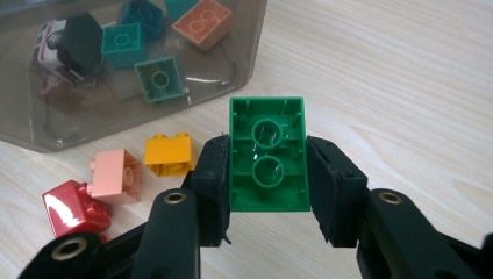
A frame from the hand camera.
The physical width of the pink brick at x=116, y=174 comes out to 33mm.
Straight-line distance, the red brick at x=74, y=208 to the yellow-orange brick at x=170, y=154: 66mm.
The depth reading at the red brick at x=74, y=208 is 156mm.
